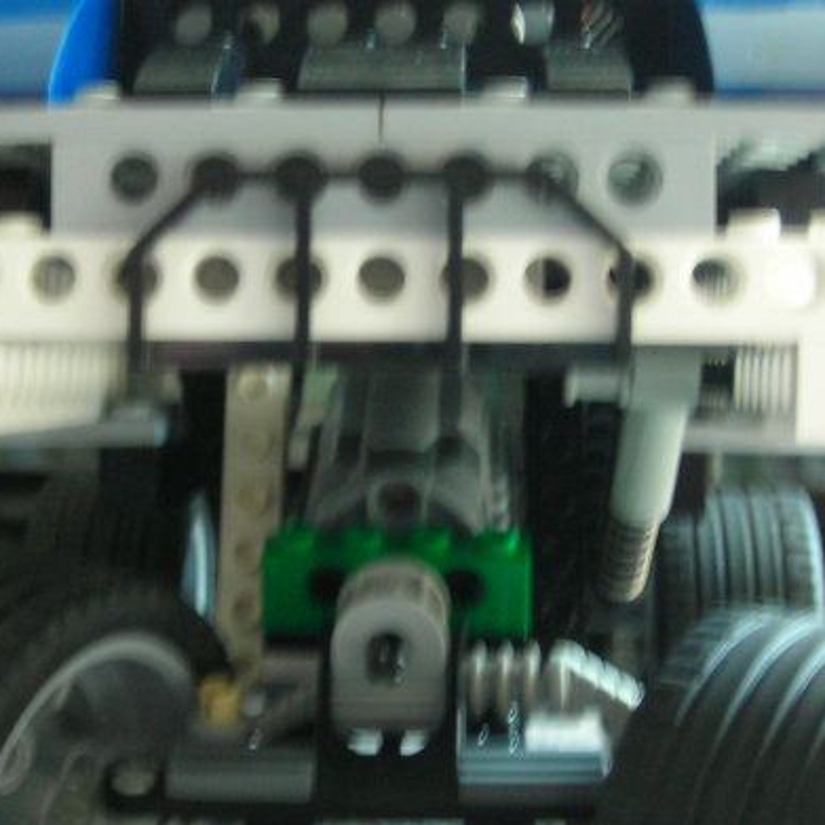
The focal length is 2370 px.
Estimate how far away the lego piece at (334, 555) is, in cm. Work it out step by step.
Opposite edges: (262, 582), (532, 582)
Actual size ≈ 3.2 cm
Size in the image = 532 - 262 = 270 px
Depth = focal length * actual size / size in the image = 2370 * 3.2 / 270 = 28.1 cm
